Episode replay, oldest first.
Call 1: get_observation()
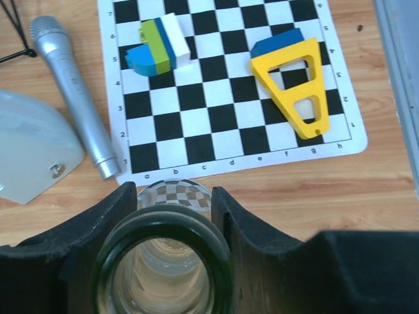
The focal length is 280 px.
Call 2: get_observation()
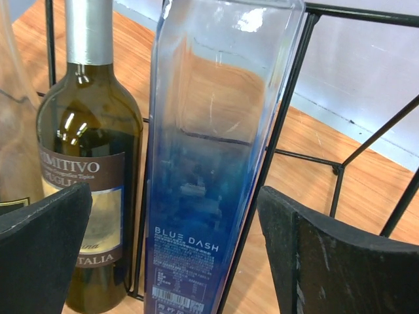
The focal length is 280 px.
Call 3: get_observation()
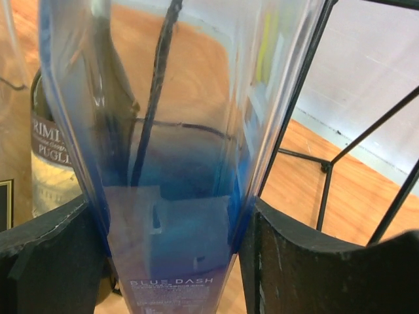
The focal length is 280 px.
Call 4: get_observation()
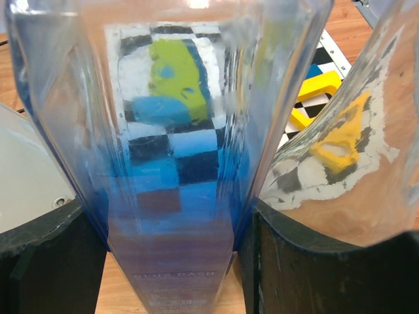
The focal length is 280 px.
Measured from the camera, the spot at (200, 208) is 10 cm away.
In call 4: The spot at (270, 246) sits 8 cm from the camera.
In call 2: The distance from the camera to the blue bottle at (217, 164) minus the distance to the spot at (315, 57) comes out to -17 cm.
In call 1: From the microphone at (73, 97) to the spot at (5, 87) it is 12 cm.
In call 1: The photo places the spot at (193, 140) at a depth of 37 cm.
